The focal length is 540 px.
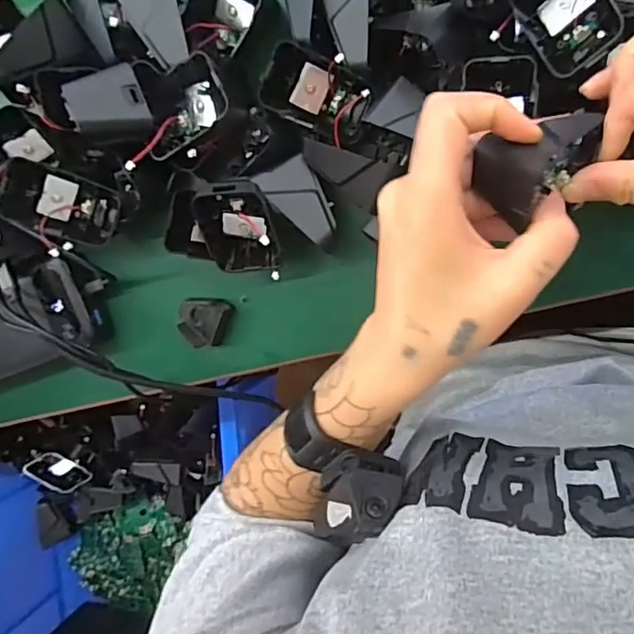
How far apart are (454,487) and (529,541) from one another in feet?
0.151

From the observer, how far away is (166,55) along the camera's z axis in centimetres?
35.2

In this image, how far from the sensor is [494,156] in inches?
8.64

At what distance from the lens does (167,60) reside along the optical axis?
35.3cm

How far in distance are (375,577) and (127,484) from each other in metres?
0.590

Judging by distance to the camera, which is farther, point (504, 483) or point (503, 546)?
point (504, 483)

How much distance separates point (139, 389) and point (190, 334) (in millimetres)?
60

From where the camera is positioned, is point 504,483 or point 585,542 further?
point 504,483

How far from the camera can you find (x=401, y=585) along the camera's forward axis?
0.239 metres

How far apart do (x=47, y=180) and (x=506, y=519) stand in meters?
0.358

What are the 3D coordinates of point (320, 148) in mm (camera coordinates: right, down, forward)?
(6, -108, 339)

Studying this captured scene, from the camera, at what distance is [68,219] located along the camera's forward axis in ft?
1.346

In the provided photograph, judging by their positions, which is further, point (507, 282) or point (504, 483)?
point (504, 483)

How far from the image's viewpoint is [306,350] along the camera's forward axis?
0.432 metres

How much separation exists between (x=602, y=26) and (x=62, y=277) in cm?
39.5

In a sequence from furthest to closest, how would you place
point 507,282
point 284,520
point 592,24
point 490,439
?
point 284,520
point 490,439
point 592,24
point 507,282

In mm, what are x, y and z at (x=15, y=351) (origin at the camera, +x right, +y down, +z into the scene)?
(-214, 22, 453)

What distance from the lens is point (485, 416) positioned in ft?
1.250

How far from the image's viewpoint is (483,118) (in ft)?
0.661

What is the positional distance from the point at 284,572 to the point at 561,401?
0.207 meters

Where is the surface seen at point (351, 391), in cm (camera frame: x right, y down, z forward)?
(2.1, 3.7, 28.1)

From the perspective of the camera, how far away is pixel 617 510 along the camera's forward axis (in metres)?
0.230

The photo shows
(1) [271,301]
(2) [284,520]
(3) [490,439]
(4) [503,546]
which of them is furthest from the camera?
(1) [271,301]
